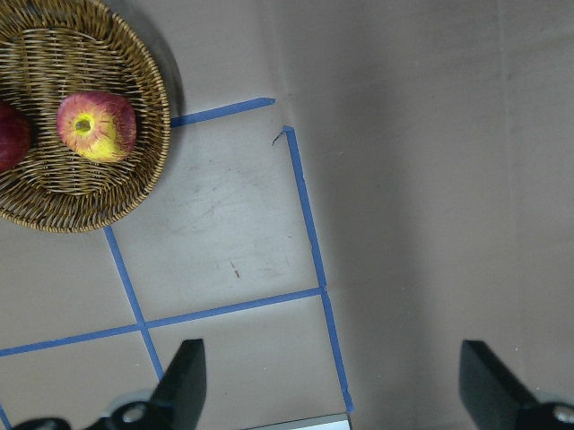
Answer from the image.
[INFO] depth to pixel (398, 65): 0.447 meters
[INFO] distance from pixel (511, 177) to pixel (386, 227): 0.154 meters
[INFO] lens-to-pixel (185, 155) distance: 0.482 meters
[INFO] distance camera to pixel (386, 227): 0.503 meters
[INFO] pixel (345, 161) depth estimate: 0.481 meters
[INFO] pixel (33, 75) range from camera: 0.456 meters
